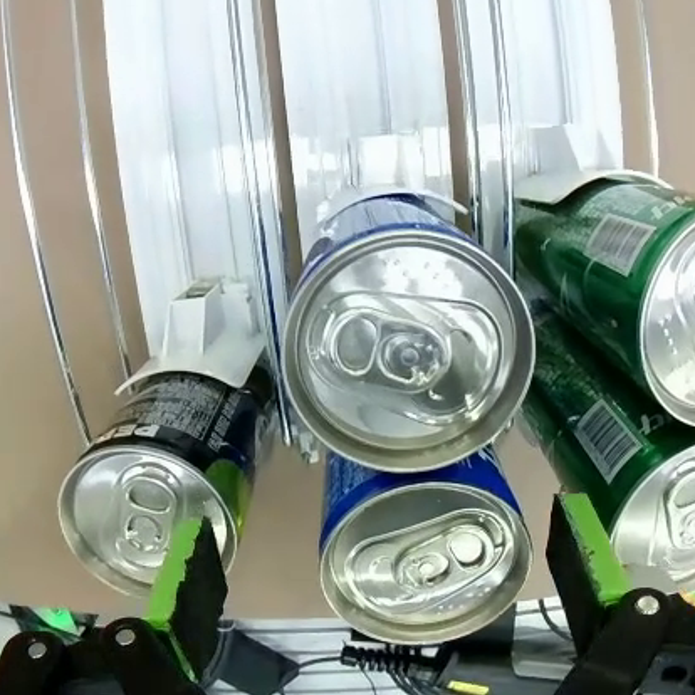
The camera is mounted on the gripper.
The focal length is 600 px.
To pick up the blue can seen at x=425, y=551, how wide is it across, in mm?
50 millimeters, roughly.

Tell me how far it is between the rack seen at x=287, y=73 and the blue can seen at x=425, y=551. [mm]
They're about 189 millimeters apart.

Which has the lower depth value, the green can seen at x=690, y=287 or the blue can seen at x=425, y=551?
The green can is nearer the lens.

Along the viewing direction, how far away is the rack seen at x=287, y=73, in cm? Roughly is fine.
The rack seen at x=287, y=73 sits about 22 centimeters away.

